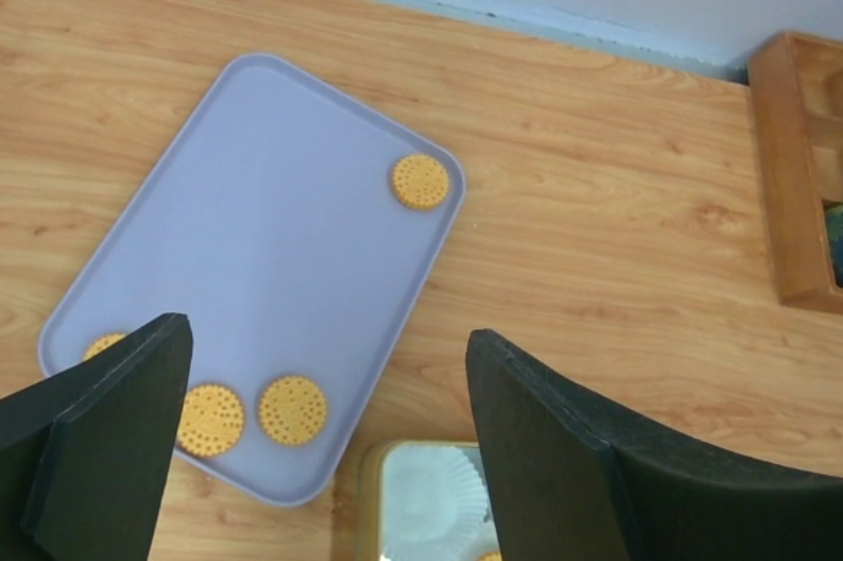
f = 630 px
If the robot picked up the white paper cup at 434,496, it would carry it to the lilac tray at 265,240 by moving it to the left in the frame.
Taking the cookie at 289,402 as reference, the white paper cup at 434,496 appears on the right side in the photo.
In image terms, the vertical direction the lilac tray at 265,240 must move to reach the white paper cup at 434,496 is down.
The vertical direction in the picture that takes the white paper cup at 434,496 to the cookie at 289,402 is up.
